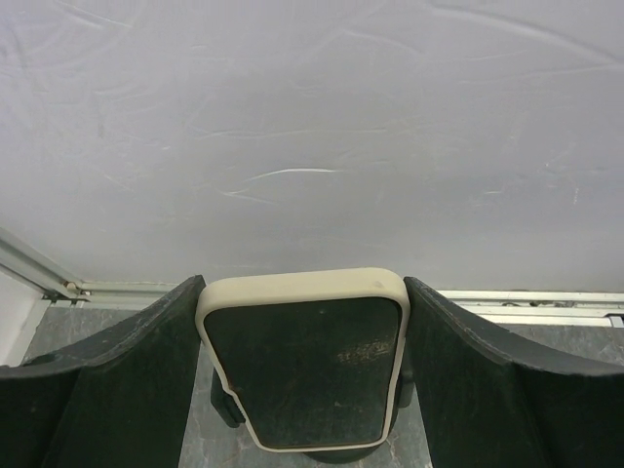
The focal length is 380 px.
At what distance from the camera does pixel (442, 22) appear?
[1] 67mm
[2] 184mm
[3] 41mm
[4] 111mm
2
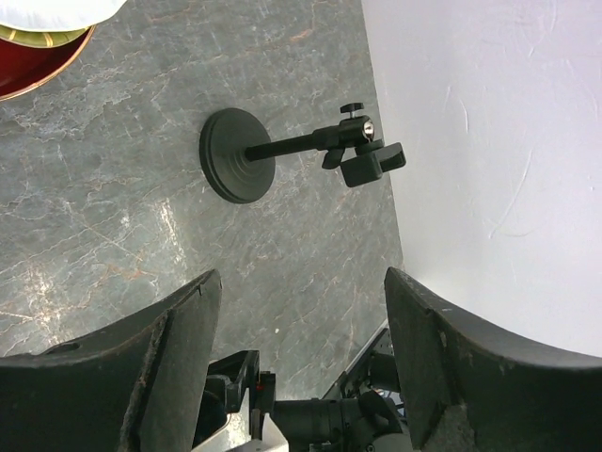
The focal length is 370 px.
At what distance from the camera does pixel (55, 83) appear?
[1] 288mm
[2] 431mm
1
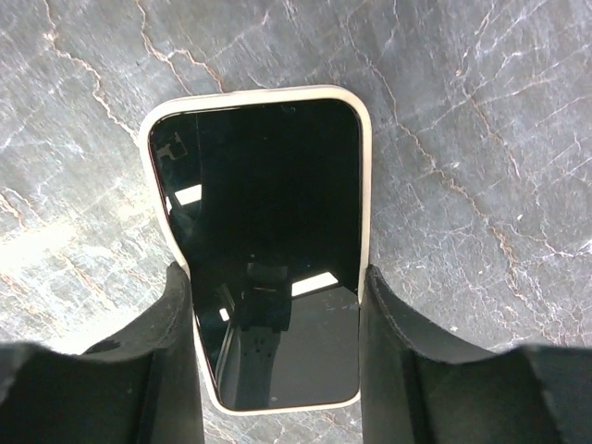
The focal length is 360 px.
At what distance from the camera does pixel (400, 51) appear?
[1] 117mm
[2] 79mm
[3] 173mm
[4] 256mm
1
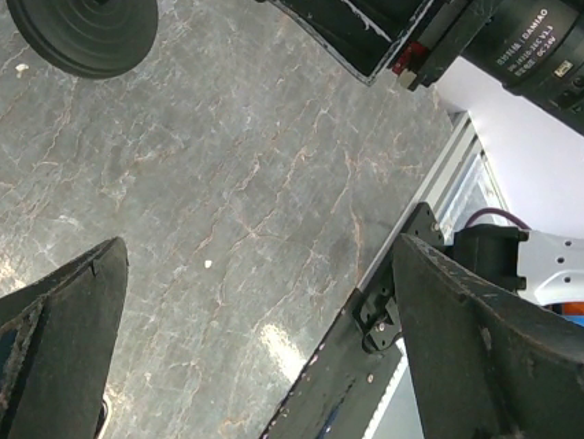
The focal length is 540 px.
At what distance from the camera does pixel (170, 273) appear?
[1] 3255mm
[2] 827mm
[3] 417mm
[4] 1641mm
3
